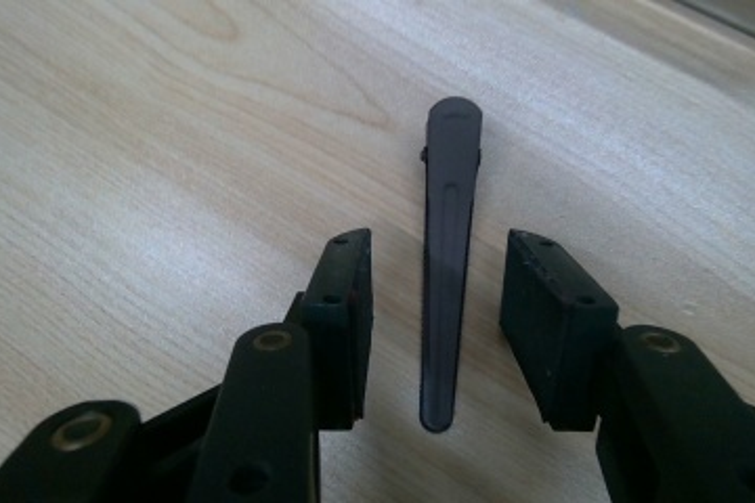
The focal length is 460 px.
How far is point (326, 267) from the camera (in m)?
0.082
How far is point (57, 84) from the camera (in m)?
0.127
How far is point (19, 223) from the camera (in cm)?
12.6
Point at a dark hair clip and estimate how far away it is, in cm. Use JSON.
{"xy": [447, 252], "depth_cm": 10.9}
